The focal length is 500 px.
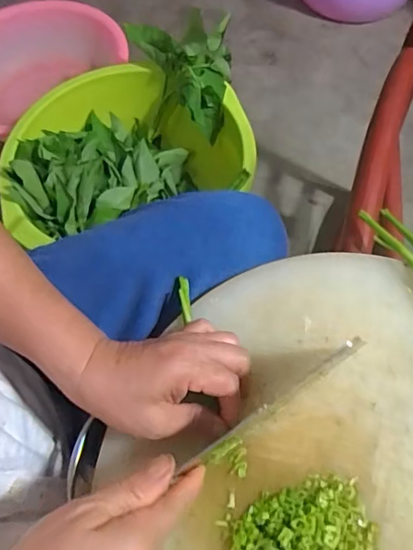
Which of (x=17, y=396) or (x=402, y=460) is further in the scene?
(x=17, y=396)

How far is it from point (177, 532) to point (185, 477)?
0.195 ft

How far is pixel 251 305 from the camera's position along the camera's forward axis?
425 mm

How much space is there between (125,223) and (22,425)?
188 mm

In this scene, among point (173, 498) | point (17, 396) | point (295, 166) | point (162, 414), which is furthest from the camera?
point (295, 166)

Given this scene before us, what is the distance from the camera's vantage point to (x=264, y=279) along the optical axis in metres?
0.432

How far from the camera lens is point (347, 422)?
386 millimetres

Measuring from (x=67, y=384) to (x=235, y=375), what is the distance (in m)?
0.117

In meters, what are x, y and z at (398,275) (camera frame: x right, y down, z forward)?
(0.164, -0.001, 0.418)

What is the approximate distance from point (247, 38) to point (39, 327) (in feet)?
3.249

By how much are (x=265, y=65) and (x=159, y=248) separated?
817 mm

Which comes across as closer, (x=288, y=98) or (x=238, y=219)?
(x=238, y=219)

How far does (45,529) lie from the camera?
0.917 feet

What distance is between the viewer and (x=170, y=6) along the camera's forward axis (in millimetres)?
1187

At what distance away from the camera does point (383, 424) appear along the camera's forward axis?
38.2 cm

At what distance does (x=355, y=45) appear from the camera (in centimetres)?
110.1

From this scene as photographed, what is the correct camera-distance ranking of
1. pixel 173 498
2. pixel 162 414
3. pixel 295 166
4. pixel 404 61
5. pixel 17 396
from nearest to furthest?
pixel 173 498 < pixel 162 414 < pixel 17 396 < pixel 404 61 < pixel 295 166

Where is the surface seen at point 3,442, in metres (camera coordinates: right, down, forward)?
(-0.145, 0.117, 0.382)

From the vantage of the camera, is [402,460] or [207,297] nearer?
[402,460]

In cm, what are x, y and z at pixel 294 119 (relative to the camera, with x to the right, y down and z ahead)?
(18.7, -33.1, 100.8)

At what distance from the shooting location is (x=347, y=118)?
1003mm

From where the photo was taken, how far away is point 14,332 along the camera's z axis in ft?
1.173
